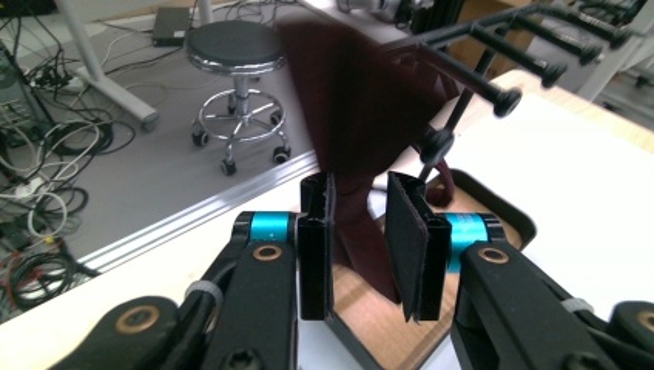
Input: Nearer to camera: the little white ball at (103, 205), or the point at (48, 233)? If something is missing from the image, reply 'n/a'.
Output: n/a
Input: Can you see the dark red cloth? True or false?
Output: True
